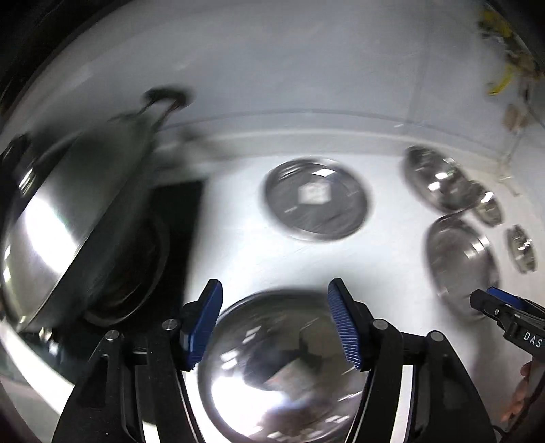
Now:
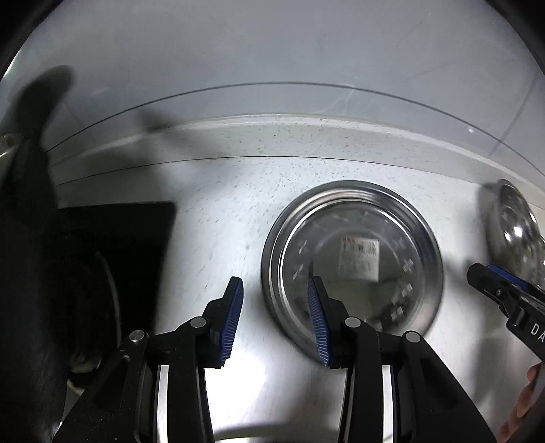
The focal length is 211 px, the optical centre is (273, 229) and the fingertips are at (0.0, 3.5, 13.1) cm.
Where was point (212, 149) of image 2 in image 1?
[225, 152]
